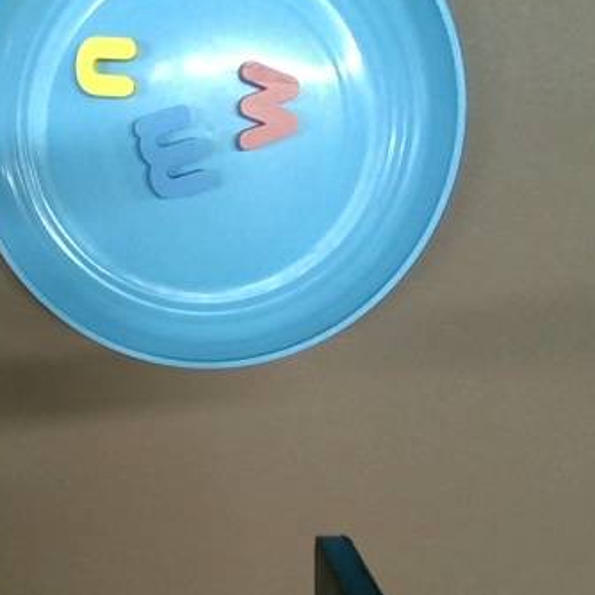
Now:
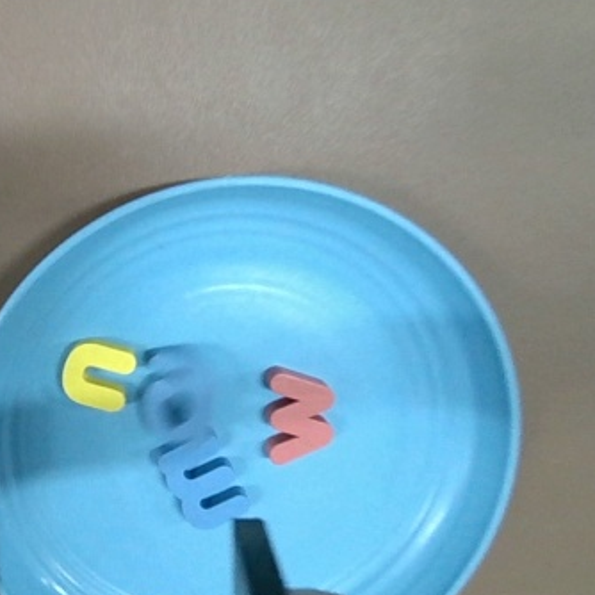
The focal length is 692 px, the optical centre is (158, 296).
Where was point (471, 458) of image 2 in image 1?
[424, 154]
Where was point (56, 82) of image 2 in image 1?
out of view
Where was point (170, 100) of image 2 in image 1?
out of view
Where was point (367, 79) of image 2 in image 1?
out of view
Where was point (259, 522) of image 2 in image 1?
on the gripper
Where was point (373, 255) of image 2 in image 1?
out of view
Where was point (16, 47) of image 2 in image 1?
out of view
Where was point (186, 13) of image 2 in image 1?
out of view
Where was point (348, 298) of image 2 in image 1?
out of view
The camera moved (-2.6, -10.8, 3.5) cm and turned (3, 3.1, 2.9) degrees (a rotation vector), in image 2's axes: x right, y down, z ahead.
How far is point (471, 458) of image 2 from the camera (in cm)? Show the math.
Match in image 1: (424, 154)
Lens distortion: small
With the camera's turn undone = (424, 154) rotated by (-3, -3.1, -2.9) degrees = (373, 182)
Disparity in y = 182 − 458 = -276 px
Pixels from centre = 182 − 296 = -114 px
Depth = (focal length × move down − pixels from centre × move ahead) ÷ disparity = (692 × (-10.8) − (-114) × 3.5) ÷ (-276) = (-7473.6 − (-399)) ÷ (-276) = -7074.6 ÷ (-276) = 25.6 cm
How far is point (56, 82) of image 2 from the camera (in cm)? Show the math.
Match in image 1: out of view, so can't triangulate
Estimated depth ≈ 23.1 cm
